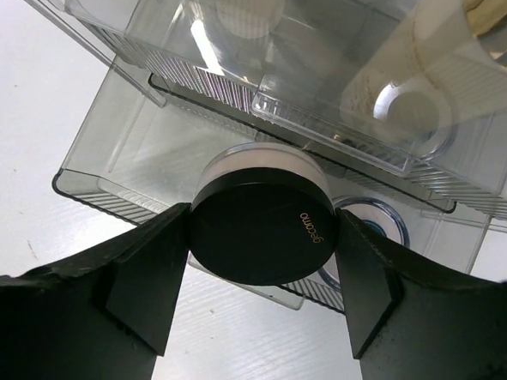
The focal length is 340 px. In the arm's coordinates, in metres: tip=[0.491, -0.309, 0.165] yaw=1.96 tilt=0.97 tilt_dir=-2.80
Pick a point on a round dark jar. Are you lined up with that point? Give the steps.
Round dark jar: pixel (262, 220)
Spot straight below the gripper: (260, 214)
Offset right in the picture ≈ 0.001 m
Offset up in the picture ≈ -0.001 m
Picture right, in the arm's axes = (cos(yaw), sin(yaw)) = (cos(1.96), sin(1.96)) = (-0.379, 0.925)
Picture up, in the arm's axes = (-sin(yaw), cos(yaw)) = (-0.925, -0.379)
Move = offset right × picture right + offset up × picture up = 0.001 × (-0.379, 0.925) + (-0.001) × (-0.925, -0.379) = (0.001, 0.001) m
Target = tip + move = (0.491, -0.309) + (0.001, 0.001) = (0.492, -0.308) m
Distance to move = √(0.001² + 0.001²) = 0.001 m
Lined up (within 0.02 m)? 0.001 < 0.02, so yes
